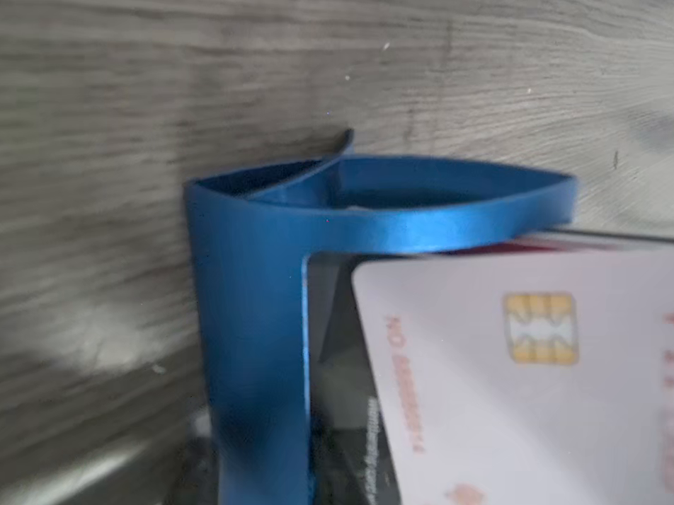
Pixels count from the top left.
(1) The point at (x=570, y=95) to the point at (x=309, y=75), how far? [inches]
Solution: 6.2 inches.
(2) In terms of distance from the camera, does the point at (x=539, y=85) exceed the point at (x=118, y=482)?
Solution: Yes.
(3) what is distance of the point at (x=421, y=499) to the camera
[inches]
Solution: 3.5 inches.
(4) Would you say the point at (x=570, y=95) or the point at (x=309, y=75) is farther from the camera?
Solution: The point at (x=570, y=95).
